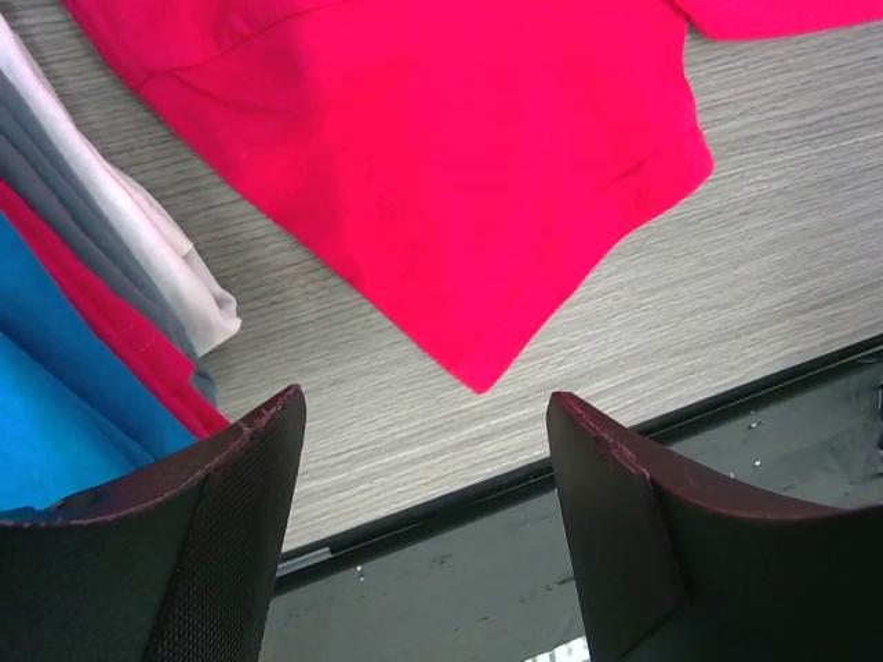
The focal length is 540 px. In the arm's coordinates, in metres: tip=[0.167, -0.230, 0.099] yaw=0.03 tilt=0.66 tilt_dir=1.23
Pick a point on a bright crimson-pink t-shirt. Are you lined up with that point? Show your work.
Bright crimson-pink t-shirt: pixel (461, 151)
Spot straight below the gripper: (376, 324)
Offset right in the image ≈ 0.035 m
Offset up in the image ≈ 0.070 m
Image right, in the arm's axes = (cos(yaw), sin(yaw)) = (cos(0.03), sin(0.03)) = (1.000, 0.030)
Image up, in the arm's axes = (-sin(yaw), cos(yaw)) = (-0.030, 1.000)
Move = offset right * image right + offset up * image up = 0.035 * (1.000, 0.030) + 0.070 * (-0.030, 1.000) = (0.033, 0.071) m
New position = tip + move = (0.167, -0.230) + (0.033, 0.071) = (0.200, -0.159) m
Distance to move = sqrt(0.033^2 + 0.071^2) = 0.078 m
Lined up (within 0.02 m)? 0.078 >= 0.02, so no
